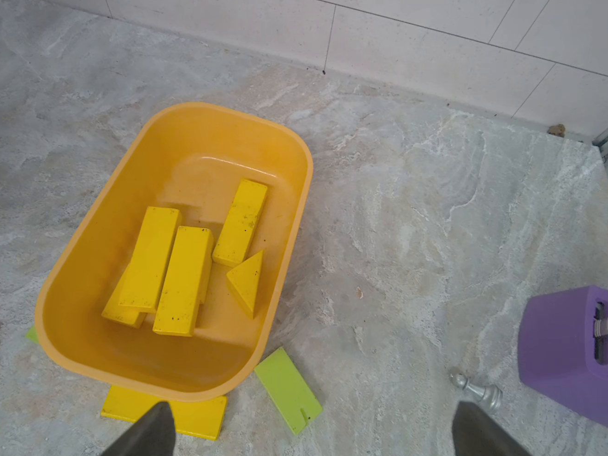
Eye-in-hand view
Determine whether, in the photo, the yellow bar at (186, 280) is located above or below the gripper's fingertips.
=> In the photo, the yellow bar at (186, 280) is above the gripper's fingertips.
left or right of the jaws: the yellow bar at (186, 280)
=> Left for the yellow bar at (186, 280).
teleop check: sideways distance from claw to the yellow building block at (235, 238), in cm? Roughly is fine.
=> Estimate: 8 centimetres to the left.
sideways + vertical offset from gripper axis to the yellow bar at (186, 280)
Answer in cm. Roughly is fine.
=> Move the gripper 11 centimetres to the left and 6 centimetres down.
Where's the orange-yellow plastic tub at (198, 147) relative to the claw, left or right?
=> I'm going with left.
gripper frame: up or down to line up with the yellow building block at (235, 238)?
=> Shift down.
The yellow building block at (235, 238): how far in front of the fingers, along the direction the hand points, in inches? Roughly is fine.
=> It's 8 inches.
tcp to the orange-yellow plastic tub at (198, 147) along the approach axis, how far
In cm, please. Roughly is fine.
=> 29 centimetres forward.
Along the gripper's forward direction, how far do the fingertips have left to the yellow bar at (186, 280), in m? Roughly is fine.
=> 0.16 metres ahead.
